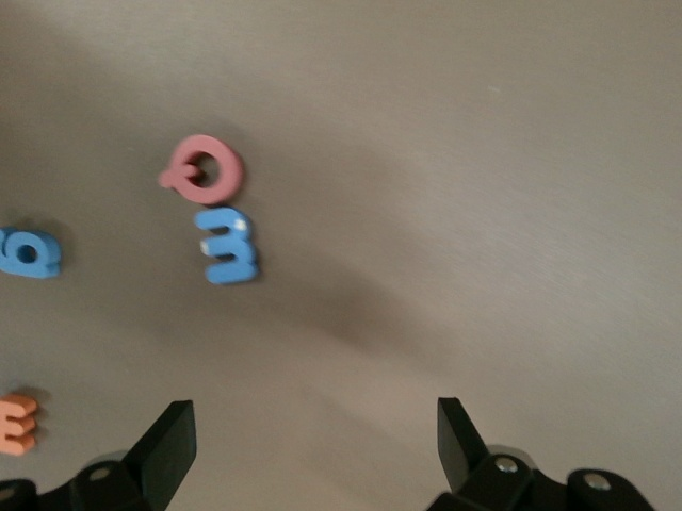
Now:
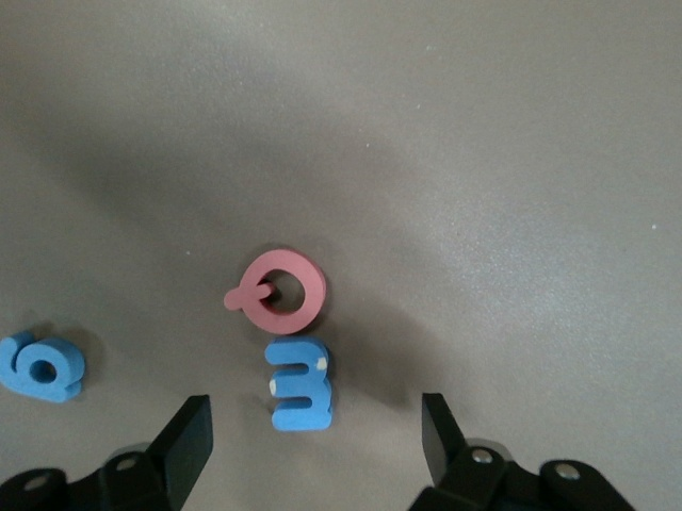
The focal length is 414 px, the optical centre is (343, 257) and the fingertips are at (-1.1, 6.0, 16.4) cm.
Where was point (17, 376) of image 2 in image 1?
[7, 259]
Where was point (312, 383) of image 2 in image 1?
[235, 242]
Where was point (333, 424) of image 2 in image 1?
[257, 276]
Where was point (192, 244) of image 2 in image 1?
[133, 141]
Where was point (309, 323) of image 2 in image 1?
[228, 193]
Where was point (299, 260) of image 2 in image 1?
[216, 143]
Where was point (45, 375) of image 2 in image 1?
[28, 257]
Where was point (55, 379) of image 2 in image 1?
[37, 260]
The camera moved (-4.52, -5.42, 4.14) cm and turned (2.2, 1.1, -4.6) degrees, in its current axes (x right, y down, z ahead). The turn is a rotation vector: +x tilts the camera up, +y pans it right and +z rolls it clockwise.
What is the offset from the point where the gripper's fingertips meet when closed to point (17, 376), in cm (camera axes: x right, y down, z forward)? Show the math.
In image 1: (7, 259)
Lens distortion: small
Corrected for the turn = (7, 259) rotated by (-2.2, -1.1, 4.6) degrees = (-6, 247)
Parallax in y = 247 − 376 = -129 px
Pixels from centre = 247 − 257 = -10 px
Depth = (focal length × move down − pixels from centre × move ahead) ÷ parallax = (414 × (-5.42) − (-10) × 4.14) ÷ (-129) = (-2243.88 − (-41.4)) ÷ (-129) = -2202.48 ÷ (-129) = 17.1 cm
Right of the camera ≈ -13.6 cm
Down from the camera ≈ 5.0 cm
Offset = (right, down, depth) − fingertips = (-13.6, 5.0, 17.1) − (-1.1, 6.0, 16.4) = (-12.5, -1.0, 0.7) cm
Would closing now pinch that exact spot? no
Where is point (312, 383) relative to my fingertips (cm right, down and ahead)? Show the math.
In image 1: (235, 242)
Lens distortion: small
Corrected for the turn = (235, 242) rotated by (-2.2, -1.1, 4.6) degrees = (228, 249)
Parallax in y = 249 − 383 = -134 px
Pixels from centre = 249 − 257 = -8 px
Depth = (focal length × move down − pixels from centre × move ahead) ÷ parallax = (414 × (-5.42) − (-8) × 4.14) ÷ (-134) = (-2243.88 − (-33.12)) ÷ (-134) = -2210.76 ÷ (-134) = 16.5 cm
Right of the camera = (x − centre x) × depth ÷ focal length = (312 − 343) × 16.5 ÷ 414 = -1.2 cm
Down from the camera = (y − centre y) × depth ÷ focal length = (383 − 257) × 16.5 ÷ 414 = 5.0 cm
Offset = (right, down, depth) − fingertips = (-1.2, 5.0, 16.5) − (-1.1, 6.0, 16.4) = (-0.1, -1.0, 0.1) cm
Would closing now pinch that exact spot? yes
